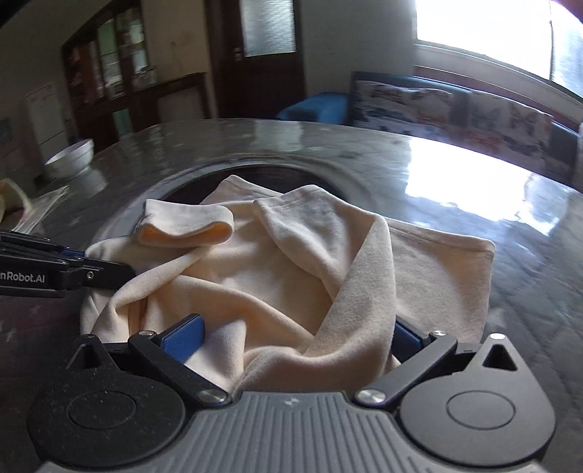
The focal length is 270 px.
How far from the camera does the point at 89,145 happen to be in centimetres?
45.7

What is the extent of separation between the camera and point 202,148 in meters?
0.445

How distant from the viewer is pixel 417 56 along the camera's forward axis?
5.413ft

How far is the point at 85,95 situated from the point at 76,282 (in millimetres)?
4366

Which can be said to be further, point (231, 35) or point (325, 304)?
point (231, 35)

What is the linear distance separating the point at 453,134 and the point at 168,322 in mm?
1756

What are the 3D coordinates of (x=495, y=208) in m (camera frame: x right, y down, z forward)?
(0.248, -0.054, 0.258)

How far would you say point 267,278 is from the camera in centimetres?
18.0

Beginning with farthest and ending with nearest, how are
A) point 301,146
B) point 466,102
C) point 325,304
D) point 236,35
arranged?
1. point 236,35
2. point 466,102
3. point 301,146
4. point 325,304

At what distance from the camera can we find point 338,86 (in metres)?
1.618

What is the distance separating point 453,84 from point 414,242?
1776 millimetres

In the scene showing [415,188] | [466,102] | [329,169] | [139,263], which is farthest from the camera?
[466,102]

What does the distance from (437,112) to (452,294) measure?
158.4 cm

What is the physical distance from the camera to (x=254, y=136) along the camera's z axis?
18.45 inches

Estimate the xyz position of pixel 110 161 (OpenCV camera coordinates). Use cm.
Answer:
(-40.8, -20.6, 48.3)

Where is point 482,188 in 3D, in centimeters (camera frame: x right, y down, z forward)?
(26.1, -8.7, 29.5)

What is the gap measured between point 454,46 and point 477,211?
94.82 inches

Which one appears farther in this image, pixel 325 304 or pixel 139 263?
pixel 139 263

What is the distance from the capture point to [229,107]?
2.181 m

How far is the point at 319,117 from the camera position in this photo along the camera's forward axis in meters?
1.117

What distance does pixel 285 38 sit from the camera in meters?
1.741

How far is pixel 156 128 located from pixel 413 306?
78.2cm

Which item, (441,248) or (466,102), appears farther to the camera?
(466,102)
